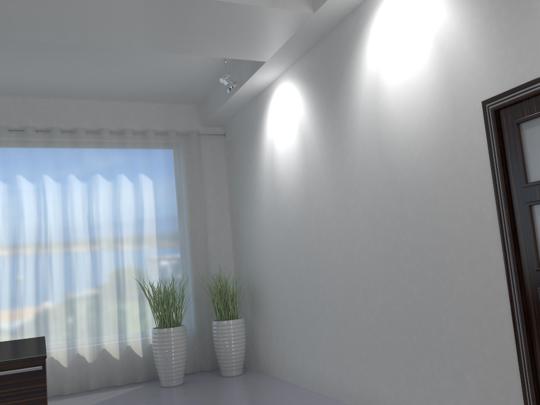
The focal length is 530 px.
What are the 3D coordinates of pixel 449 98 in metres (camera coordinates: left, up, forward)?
(-1.12, 0.65, 3.30)

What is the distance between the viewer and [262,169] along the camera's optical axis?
6.10 meters

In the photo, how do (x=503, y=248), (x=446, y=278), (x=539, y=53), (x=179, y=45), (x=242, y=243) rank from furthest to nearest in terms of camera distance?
(x=242, y=243)
(x=179, y=45)
(x=446, y=278)
(x=503, y=248)
(x=539, y=53)

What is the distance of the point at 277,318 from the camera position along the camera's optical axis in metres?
5.85

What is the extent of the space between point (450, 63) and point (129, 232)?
4530mm

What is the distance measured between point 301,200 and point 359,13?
1.85m

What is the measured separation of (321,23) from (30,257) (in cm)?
416

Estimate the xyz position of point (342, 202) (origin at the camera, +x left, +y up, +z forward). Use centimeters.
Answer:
(-62, 0, 451)

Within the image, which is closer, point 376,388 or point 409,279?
point 409,279

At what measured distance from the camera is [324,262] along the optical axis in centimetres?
483

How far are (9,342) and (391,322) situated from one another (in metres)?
2.78

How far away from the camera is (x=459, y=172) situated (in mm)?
3230

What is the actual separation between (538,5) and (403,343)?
235 centimetres

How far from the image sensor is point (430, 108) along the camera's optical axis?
3.45 m

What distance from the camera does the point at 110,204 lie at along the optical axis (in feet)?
21.4

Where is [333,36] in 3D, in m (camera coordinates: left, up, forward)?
(-0.55, 1.43, 4.55)

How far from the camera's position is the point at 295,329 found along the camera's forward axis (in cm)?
544

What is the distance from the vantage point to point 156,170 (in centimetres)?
680

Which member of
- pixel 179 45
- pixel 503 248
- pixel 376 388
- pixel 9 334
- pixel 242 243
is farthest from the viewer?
pixel 242 243

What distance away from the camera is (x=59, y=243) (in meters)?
6.21

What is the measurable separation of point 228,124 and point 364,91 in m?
3.24

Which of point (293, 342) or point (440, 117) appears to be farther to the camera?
point (293, 342)

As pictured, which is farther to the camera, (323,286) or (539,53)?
(323,286)
